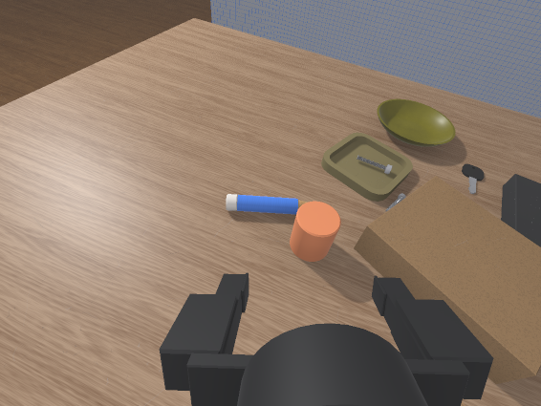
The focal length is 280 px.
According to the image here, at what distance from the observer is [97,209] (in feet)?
0.921

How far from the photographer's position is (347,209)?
31.0 cm

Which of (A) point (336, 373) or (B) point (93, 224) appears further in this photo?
(B) point (93, 224)

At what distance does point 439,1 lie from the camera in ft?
1.701

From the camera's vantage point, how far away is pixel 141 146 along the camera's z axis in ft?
1.137

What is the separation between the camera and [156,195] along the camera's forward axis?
299mm

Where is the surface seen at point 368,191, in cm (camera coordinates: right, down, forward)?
(11.2, -1.3, 31.6)

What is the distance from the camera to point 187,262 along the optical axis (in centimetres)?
25.2

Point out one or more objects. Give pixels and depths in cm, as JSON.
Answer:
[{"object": "bolt", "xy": [399, 199], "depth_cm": 31.9}, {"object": "tray", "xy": [365, 170], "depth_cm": 35.2}, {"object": "cylinder", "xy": [314, 230], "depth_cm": 23.2}, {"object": "marker", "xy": [263, 203], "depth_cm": 28.4}, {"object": "box", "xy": [475, 273], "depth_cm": 22.3}]

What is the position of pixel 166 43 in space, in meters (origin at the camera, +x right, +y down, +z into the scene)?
(-0.193, -0.299, 0.541)

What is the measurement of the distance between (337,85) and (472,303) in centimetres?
41.3

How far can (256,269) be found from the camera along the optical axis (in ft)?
0.828

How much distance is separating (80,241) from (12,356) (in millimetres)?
94

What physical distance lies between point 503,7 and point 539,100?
20.4 centimetres

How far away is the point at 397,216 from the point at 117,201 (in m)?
0.275

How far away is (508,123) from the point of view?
473mm
